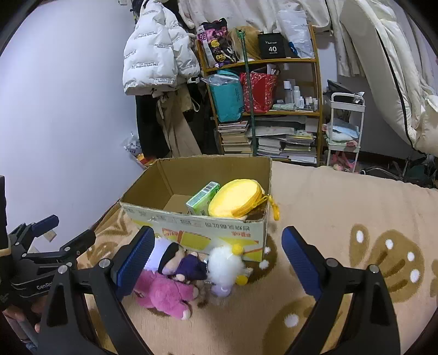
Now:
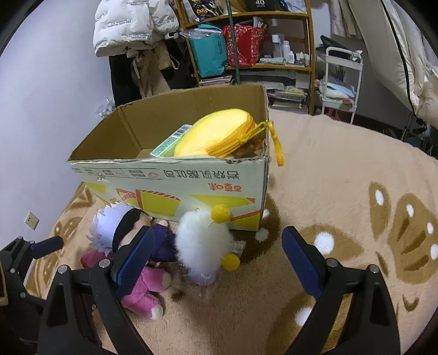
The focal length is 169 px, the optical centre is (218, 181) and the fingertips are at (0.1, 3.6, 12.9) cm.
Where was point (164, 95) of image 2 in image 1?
[196, 158]
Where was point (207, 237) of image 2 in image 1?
[227, 264]
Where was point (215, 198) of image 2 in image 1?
[234, 239]
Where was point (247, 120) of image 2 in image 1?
[257, 191]
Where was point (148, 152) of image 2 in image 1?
[183, 200]
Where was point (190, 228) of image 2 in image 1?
[217, 258]
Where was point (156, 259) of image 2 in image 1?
[189, 278]
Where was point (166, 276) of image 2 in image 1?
[195, 290]
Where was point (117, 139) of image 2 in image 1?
[156, 186]
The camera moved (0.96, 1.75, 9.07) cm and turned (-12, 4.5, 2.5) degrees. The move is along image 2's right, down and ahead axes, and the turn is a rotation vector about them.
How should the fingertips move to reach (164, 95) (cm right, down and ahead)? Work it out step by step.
Same point in image 1: (196, 158)
Lens distortion: too large to triangulate
Estimated depth: about 21.9 cm
Right of the camera: about -7.9 cm
Down from the camera: about -12.7 cm
Offset = (right, down, depth) - fingertips = (-7.9, -12.7, 21.9) - (0.1, 3.6, 12.9) = (-8.0, -16.3, 9.0) cm
Is that point where the fingertips would close? no
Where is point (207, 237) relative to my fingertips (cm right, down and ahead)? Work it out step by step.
Same point in image 1: (227, 264)
Lens distortion: too large to triangulate
Estimated depth: about 13.3 cm
Right of the camera: about -0.9 cm
Down from the camera: about 4.6 cm
Offset = (right, down, depth) - fingertips = (-0.9, 4.6, 13.3) - (0.1, 3.6, 12.9) = (-1.0, 1.0, 0.4) cm
Is that point where the fingertips would close? maybe
